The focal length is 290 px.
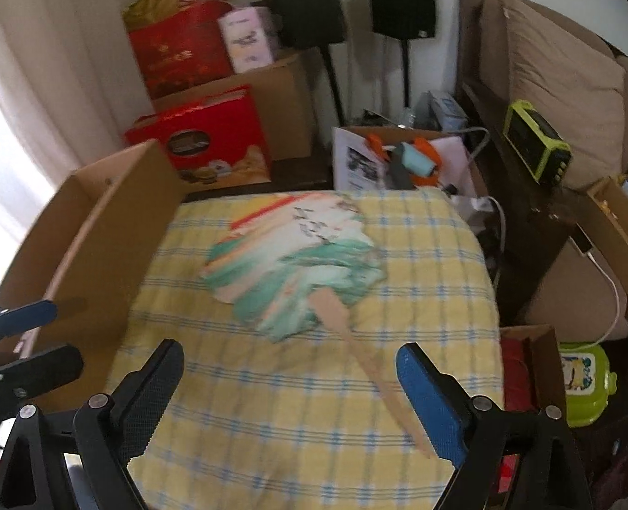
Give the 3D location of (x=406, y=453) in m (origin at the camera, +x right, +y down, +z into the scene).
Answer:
(0.078, 0.156, 0.177)

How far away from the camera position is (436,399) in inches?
2.92

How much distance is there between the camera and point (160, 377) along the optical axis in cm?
8.0

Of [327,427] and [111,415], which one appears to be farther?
[327,427]

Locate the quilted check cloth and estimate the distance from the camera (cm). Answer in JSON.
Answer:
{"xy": [297, 465], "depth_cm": 18.1}

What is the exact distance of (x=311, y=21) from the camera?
508 mm

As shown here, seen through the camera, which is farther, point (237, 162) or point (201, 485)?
point (237, 162)

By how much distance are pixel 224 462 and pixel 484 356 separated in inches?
9.75

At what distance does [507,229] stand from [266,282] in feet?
1.437

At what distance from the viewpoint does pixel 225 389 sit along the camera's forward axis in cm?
22.8

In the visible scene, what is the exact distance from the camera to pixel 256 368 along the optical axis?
0.238 metres

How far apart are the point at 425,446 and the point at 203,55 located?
0.769 m

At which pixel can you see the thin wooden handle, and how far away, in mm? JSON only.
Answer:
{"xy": [371, 363], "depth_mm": 228}

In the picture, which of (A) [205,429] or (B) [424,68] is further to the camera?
(B) [424,68]

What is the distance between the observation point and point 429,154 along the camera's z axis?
619 millimetres

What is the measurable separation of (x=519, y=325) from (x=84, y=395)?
71.0 centimetres

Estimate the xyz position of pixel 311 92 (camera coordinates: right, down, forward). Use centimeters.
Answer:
(0.1, -55.5, 85.5)

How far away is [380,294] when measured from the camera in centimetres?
26.9

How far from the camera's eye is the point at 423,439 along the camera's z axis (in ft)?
0.596
